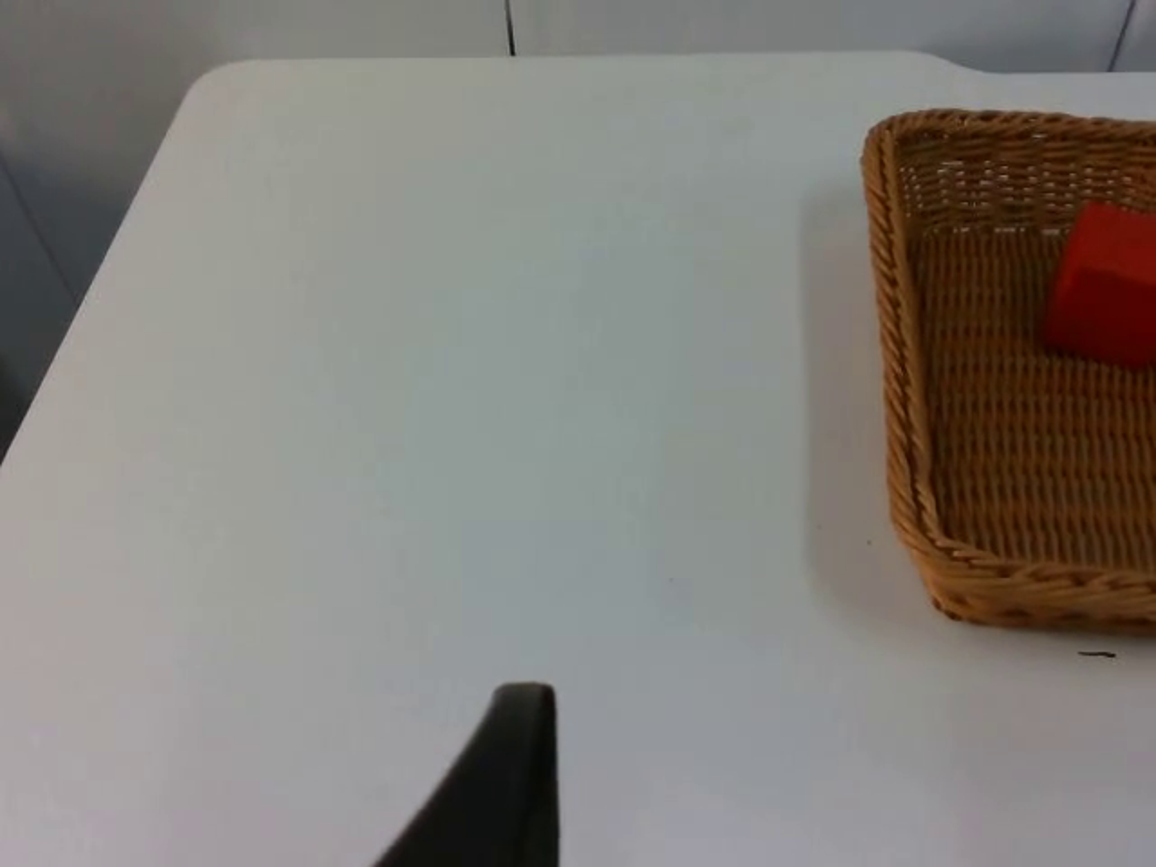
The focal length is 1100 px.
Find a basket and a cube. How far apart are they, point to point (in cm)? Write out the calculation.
Basket: at (894, 396), depth ≈ 44.6 cm
Cube: at (1106, 289), depth ≈ 48.7 cm
Difference across the image ≈ 11.3 cm
Depth difference = 48.7 - 44.6 = 4.1 cm
Straight-line distance = sqrt(difference across the image^2 + depth difference^2) = sqrt(11.3^2 + 4.1^2) = 12.0 cm
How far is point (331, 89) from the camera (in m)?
0.723
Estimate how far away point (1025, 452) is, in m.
0.490
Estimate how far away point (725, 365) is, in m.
0.548
